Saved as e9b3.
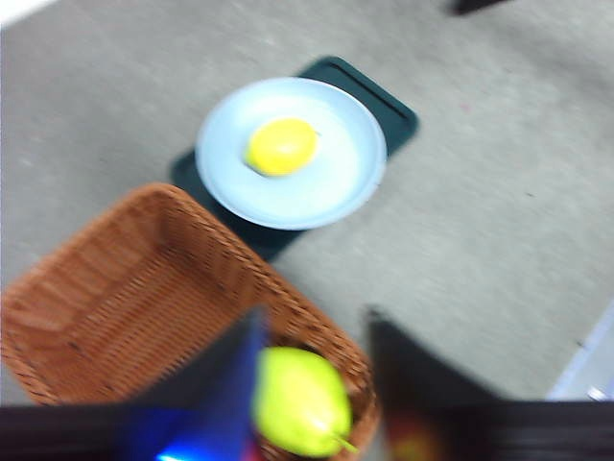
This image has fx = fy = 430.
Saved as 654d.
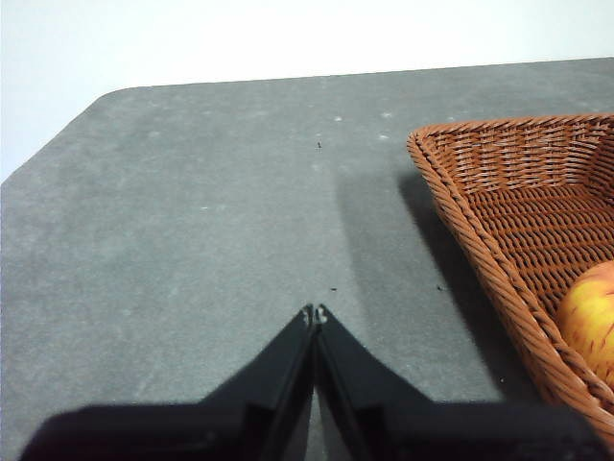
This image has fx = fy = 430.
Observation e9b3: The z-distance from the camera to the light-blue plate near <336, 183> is 481 mm.
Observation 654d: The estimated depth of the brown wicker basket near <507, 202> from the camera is 368 mm.
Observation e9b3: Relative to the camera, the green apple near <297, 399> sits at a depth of 308 mm.
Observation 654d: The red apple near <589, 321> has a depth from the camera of 181 mm.
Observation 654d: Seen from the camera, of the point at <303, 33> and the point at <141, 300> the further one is the point at <303, 33>.
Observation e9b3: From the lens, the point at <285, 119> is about 457 mm away.
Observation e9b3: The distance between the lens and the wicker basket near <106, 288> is 420 mm.
